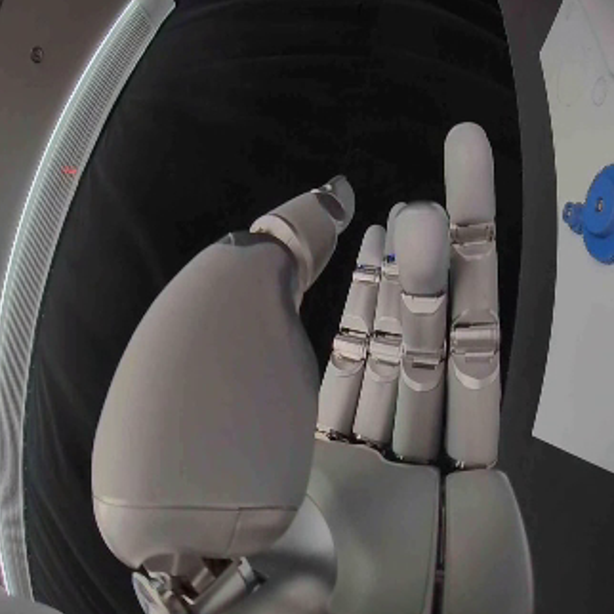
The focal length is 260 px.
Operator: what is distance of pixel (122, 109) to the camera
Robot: 87.2 centimeters
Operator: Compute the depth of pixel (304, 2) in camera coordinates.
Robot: 70.5 centimeters
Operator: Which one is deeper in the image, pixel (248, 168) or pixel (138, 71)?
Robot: pixel (138, 71)
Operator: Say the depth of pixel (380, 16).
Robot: 62.1 centimeters
